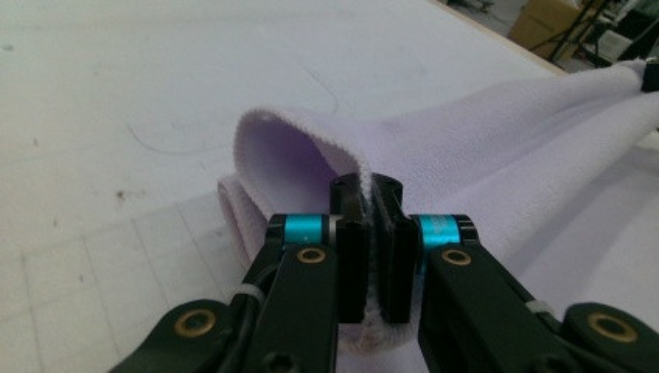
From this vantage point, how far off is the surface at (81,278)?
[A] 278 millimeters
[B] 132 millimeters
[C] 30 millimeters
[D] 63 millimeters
B
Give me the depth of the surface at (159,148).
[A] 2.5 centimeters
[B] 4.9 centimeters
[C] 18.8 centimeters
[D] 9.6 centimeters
C
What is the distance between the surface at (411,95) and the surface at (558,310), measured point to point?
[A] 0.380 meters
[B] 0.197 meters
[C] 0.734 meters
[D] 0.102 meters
B
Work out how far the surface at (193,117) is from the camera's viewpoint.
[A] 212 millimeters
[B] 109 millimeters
A
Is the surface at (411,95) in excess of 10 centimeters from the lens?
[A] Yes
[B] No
A
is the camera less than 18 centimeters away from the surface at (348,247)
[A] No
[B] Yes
B
